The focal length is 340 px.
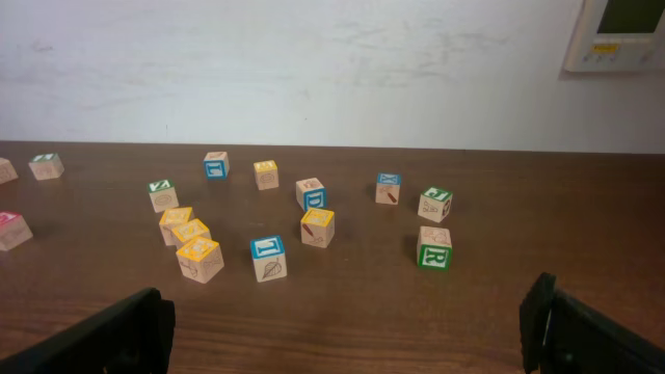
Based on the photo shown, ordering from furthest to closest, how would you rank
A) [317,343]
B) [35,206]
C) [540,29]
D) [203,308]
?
[540,29] → [35,206] → [203,308] → [317,343]

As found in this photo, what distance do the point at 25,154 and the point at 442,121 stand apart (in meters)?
0.76

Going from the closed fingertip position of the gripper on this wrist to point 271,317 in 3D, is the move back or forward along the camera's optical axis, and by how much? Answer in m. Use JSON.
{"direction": "forward", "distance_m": 0.204}

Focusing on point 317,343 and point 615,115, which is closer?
point 317,343

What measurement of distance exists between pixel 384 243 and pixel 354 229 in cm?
4.3

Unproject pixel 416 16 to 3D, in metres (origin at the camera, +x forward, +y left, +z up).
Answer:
(0.517, -0.134, 0.262)

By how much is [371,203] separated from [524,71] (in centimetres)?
34.5

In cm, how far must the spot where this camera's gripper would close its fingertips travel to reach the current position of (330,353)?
20.0

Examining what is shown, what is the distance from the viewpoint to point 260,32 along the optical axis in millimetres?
542

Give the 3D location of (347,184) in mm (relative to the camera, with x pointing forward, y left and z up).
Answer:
(509, -27, 2)

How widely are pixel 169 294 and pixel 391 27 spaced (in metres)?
0.48

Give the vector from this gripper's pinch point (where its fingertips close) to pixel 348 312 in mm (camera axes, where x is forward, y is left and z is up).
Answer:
(209, -18, -79)

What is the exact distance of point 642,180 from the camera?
51.7 cm

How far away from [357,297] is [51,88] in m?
0.67

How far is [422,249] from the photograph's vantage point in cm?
34.2

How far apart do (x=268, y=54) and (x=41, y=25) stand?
38.0 cm

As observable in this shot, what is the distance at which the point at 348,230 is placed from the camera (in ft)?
1.34

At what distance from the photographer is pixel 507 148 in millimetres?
618

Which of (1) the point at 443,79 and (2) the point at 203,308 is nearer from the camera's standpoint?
(2) the point at 203,308

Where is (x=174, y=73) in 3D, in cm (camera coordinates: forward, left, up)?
(58.2, 26.9, 19.6)

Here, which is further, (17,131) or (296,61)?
(17,131)

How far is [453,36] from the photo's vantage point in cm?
52.8

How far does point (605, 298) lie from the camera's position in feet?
1.03

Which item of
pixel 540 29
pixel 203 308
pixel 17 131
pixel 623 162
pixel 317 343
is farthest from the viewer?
pixel 17 131

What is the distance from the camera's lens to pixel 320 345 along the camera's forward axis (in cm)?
27.5

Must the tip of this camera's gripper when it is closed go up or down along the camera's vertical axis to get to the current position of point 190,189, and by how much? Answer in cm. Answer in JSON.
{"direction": "up", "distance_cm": 3.0}

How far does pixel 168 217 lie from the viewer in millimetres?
379
